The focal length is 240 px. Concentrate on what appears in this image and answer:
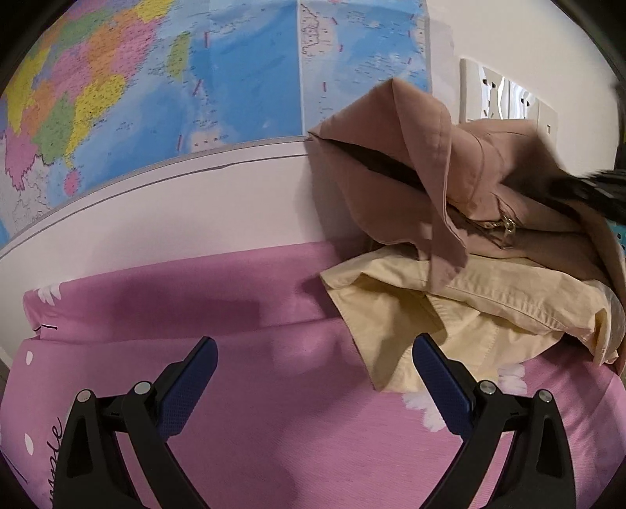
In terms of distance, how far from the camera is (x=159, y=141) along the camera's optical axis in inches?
6.44

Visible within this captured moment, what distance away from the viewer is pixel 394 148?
0.14 m

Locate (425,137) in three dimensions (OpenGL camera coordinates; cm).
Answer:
(5.7, 6.7, -9.9)

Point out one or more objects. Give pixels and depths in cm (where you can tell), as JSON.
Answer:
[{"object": "pale yellow garment", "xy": [450, 313], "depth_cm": 14.0}, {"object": "dusty-pink jacket", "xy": [462, 176], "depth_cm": 12.2}, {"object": "pink bedspread", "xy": [243, 411], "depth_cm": 15.4}, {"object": "coloured map", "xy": [164, 78]}]

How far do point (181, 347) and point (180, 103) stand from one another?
0.727 feet

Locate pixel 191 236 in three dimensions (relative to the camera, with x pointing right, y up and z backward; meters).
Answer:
(-0.129, 0.035, -0.232)

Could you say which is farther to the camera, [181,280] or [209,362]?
[181,280]

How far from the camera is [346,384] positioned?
17.1 cm

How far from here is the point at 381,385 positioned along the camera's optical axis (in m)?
0.16

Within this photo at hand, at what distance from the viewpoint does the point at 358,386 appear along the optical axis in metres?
0.17

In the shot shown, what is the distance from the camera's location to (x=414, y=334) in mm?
168

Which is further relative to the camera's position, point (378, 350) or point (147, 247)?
point (147, 247)

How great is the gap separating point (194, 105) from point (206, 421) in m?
0.26

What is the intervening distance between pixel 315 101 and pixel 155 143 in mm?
148

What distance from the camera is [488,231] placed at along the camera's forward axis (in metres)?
0.15

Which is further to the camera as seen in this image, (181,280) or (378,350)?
(181,280)

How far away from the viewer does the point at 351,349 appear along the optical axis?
0.19 meters

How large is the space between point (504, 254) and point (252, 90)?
232mm
